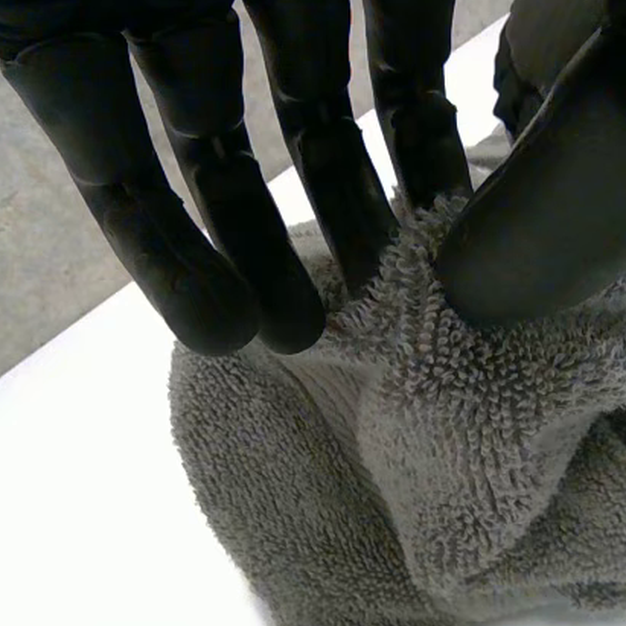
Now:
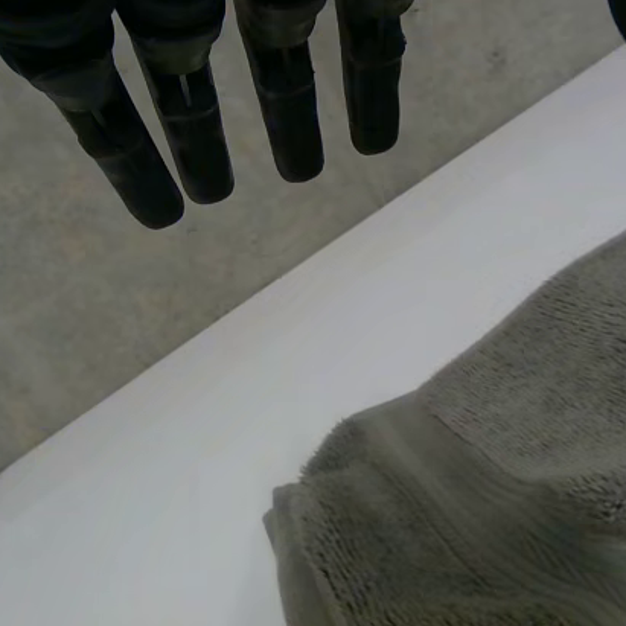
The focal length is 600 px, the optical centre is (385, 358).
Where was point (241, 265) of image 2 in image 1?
[53, 297]
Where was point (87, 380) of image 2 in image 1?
out of view
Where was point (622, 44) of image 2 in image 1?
hidden
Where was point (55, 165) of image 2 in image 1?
out of view
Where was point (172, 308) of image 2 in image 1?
out of view
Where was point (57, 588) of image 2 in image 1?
out of view
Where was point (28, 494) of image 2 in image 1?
out of view
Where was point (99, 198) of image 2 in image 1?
out of view
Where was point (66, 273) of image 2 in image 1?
out of view
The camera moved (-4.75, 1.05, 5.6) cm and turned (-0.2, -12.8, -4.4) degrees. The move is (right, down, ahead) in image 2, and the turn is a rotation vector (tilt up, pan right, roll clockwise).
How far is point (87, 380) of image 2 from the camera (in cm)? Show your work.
In image 1: out of view, so can't triangulate
Depth: about 65.5 cm
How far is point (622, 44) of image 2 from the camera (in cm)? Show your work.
In image 1: hidden, so can't triangulate
Depth: about 78.1 cm
